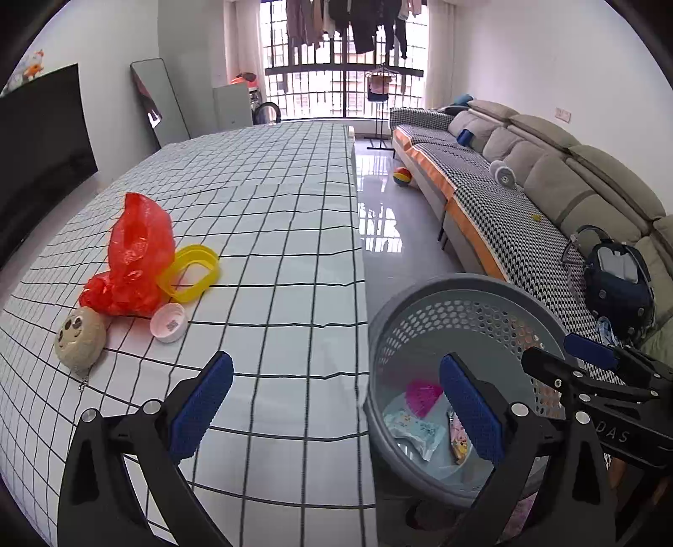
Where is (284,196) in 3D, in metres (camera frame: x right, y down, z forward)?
(-0.079, -0.129, 0.375)

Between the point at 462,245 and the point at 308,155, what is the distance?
35.71 inches

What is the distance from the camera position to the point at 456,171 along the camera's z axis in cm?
124.9

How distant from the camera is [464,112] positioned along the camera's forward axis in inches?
79.11

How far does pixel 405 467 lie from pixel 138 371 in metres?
0.234

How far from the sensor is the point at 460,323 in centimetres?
33.1

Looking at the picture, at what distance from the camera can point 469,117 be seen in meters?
1.889

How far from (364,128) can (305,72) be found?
1267mm

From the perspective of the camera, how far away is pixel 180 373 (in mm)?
174

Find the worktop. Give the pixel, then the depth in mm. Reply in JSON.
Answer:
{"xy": [274, 253], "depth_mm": 280}

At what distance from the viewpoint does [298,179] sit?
42.3 cm

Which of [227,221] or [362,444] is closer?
[362,444]

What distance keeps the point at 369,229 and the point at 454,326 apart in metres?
1.360

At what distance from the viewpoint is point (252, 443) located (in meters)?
0.141

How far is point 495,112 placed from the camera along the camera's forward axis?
1584 millimetres

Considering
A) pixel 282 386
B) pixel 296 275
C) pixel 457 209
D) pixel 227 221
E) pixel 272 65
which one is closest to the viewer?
pixel 282 386

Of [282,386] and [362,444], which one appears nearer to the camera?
[362,444]

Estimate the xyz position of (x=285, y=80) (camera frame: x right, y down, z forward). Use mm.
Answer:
(-747, -2941, 2880)
